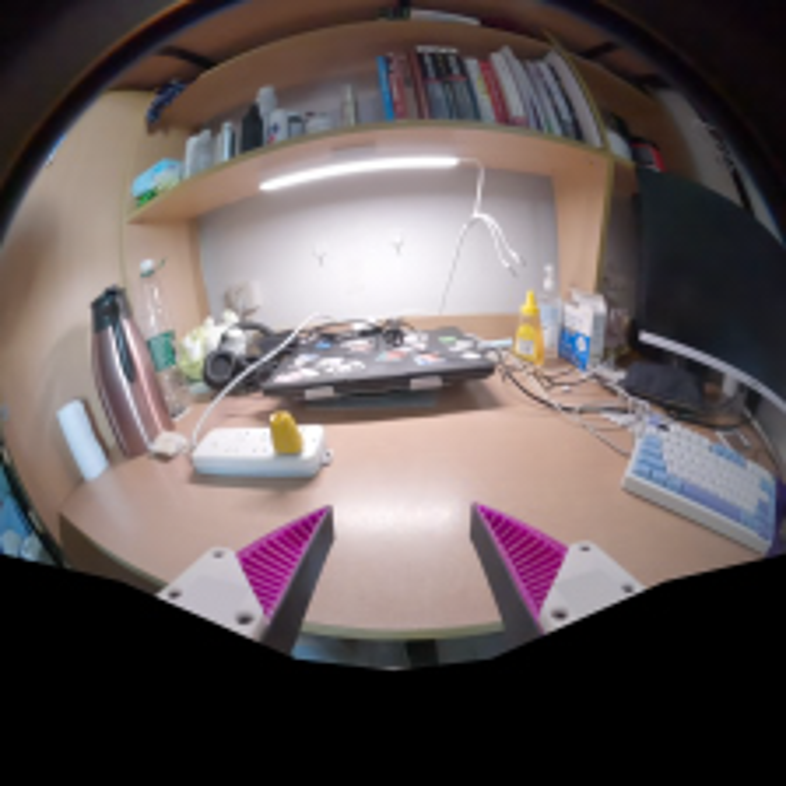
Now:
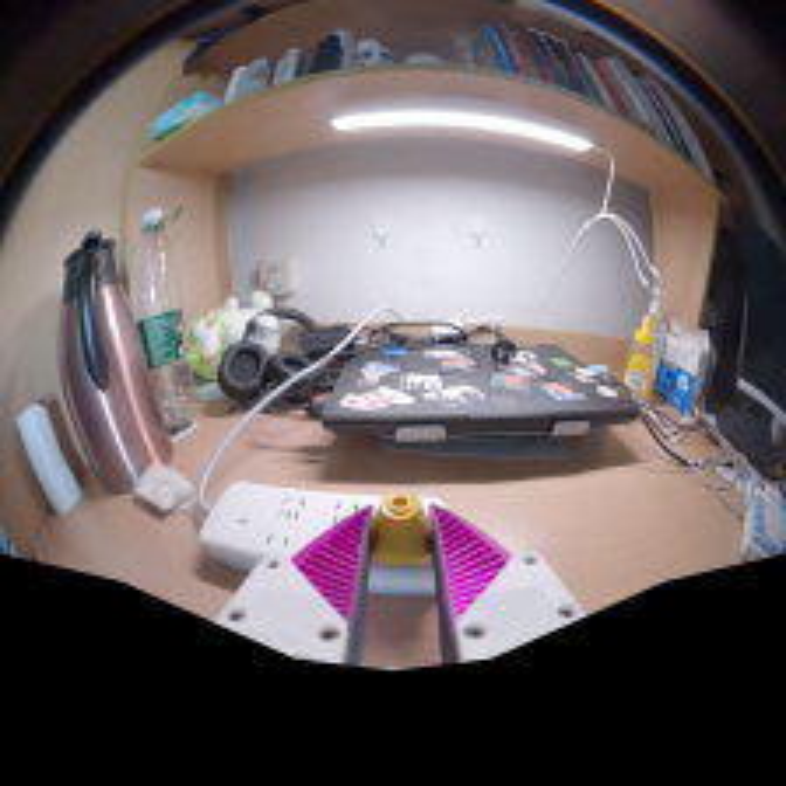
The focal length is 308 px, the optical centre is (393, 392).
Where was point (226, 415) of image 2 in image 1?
[209, 400]
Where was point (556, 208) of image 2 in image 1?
[466, 210]
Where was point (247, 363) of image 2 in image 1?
[222, 363]
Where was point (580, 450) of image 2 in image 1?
[446, 400]
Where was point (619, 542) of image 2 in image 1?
[453, 457]
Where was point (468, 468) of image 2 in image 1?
[357, 415]
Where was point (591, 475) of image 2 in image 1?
[449, 416]
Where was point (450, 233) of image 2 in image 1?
[375, 246]
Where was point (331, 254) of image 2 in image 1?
[283, 274]
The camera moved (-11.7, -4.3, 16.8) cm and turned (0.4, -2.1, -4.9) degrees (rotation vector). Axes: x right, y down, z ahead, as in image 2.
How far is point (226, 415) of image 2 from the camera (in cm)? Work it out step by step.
In image 1: (209, 400)
Lens distortion: too large to triangulate
Depth ≈ 40.0 cm
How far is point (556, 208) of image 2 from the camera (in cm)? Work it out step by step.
In image 1: (466, 210)
Lens distortion: too large to triangulate
Depth ≈ 56.2 cm
